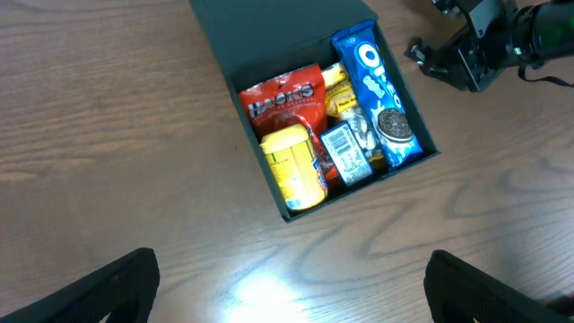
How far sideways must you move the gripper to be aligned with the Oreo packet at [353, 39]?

Right: 0.075 m.

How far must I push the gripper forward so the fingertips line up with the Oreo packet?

About 0.294 m.

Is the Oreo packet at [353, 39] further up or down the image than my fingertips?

Up.

